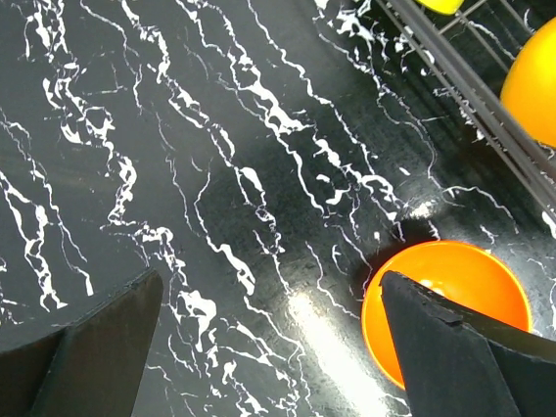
Taken left-right from the claw, the orange bowl located at (x=457, y=269) is located 14.0 cm right.
Projected onto the approach axis, the distance from the fingertips to the rack located at (x=507, y=33) comes to 24.3 cm.
The lateral move that lines the hand up with the rack located at (x=507, y=33) is 19.0 cm right.
